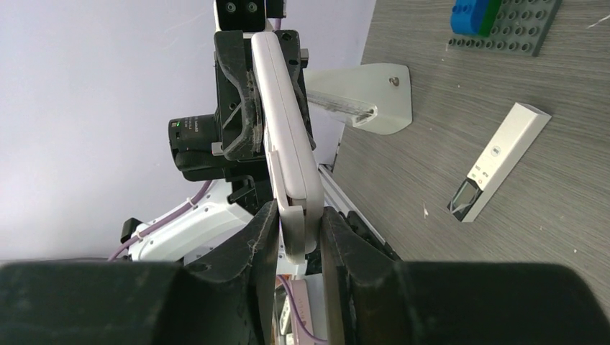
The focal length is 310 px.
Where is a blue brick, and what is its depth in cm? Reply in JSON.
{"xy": [462, 21], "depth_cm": 36.7}
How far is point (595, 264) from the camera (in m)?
0.28
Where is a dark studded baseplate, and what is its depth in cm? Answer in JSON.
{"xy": [526, 16], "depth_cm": 33.7}
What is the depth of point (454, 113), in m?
0.43
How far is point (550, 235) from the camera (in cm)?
31.3
